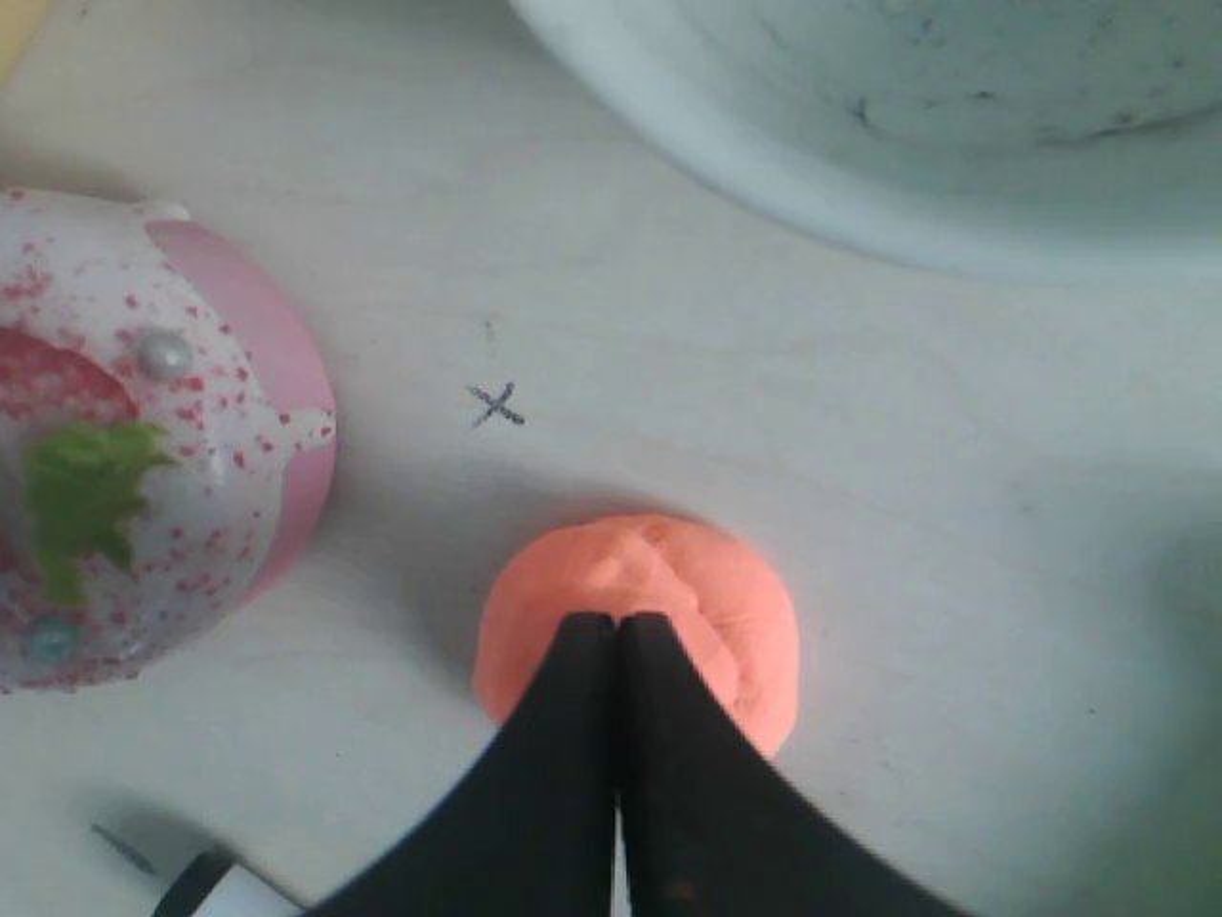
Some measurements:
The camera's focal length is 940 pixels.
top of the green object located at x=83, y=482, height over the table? 0.051 m.
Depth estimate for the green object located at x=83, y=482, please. 0.104 m.
